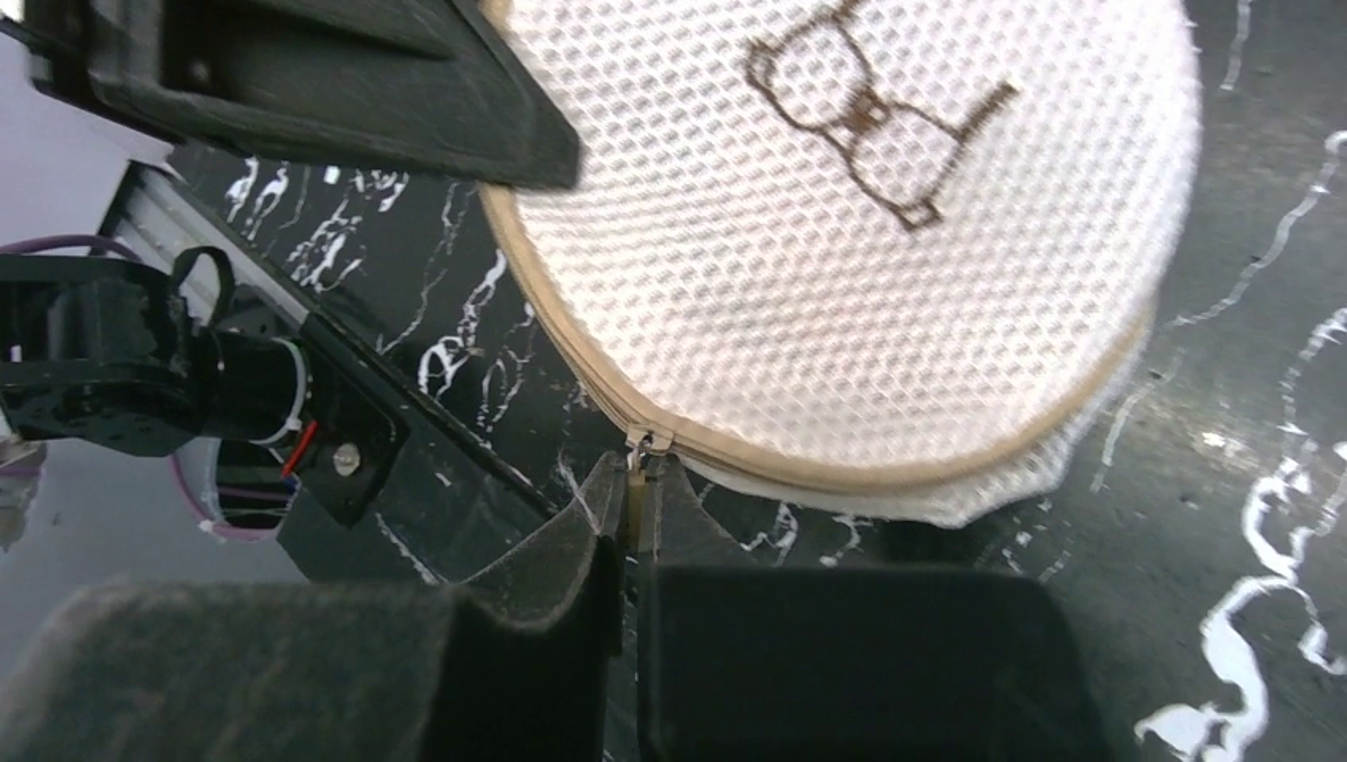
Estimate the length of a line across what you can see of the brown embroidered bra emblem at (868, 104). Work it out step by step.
Actual size: about 4.8 cm
Edges: (759, 40), (962, 159)
Apparent size = sqrt((962 - 759)^2 + (159 - 40)^2) = 235 px
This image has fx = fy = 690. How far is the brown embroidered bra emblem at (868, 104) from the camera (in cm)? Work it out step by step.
Distance from the camera = focal length * actual size / apparent size = 690 * 4.8 / 235 = 14.1 cm
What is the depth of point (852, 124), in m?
0.142
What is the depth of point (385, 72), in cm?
14.0
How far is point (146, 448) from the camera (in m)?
0.347
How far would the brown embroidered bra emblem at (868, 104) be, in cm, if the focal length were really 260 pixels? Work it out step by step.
Distance from the camera = focal length * actual size / apparent size = 260 * 4.8 / 235 = 5.3 cm
